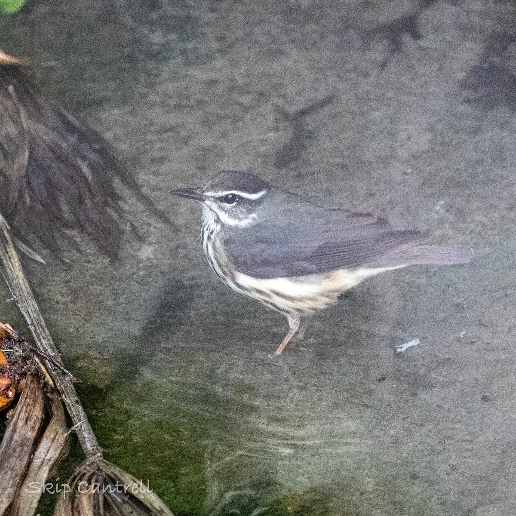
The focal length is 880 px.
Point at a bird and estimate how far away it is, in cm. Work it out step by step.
Location: (300, 247)
Endpoints: (172, 193), (467, 261)
Apparent size = sqrt((467 - 172)^2 + (261 - 193)^2) = 303 px
Physical size ≈ 14.2 cm
Distance from the camera = focal length * physical size / apparent size = 880 * 14.2 / 303 = 41.2 cm
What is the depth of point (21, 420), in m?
0.379
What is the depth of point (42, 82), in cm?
45.9
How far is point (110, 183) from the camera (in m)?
0.445
